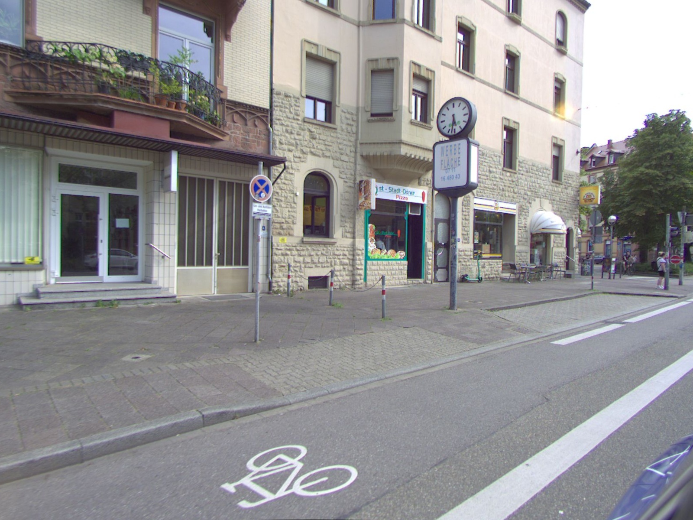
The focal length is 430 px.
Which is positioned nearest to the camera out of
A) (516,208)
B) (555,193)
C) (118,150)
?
(118,150)

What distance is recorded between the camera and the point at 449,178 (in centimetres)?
1090

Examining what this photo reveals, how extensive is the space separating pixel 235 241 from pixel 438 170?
574 cm

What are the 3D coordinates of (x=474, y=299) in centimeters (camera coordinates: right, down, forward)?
(363, 107, 1257)

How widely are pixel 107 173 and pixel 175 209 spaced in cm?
226

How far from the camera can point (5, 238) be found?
820cm

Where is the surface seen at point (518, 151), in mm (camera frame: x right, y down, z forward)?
(8259, -5065, 21421)

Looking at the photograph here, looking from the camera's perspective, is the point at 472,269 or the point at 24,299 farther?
the point at 472,269

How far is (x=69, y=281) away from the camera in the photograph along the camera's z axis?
9411 millimetres

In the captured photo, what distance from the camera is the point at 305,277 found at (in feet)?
42.8

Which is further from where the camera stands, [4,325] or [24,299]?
[24,299]

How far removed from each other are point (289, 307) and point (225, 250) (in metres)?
3.04

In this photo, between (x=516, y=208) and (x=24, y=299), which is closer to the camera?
(x=24, y=299)

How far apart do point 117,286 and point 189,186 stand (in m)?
3.17

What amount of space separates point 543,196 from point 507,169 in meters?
3.63

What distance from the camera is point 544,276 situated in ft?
71.0

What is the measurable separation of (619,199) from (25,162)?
45.3m

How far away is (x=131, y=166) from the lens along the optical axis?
10.3m

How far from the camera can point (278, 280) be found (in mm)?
12420

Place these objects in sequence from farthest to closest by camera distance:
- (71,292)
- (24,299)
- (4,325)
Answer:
(71,292), (24,299), (4,325)

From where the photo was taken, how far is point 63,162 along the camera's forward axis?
369 inches

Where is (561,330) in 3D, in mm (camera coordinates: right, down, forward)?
(4567, 1455, 9575)

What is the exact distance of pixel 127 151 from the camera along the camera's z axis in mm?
9609
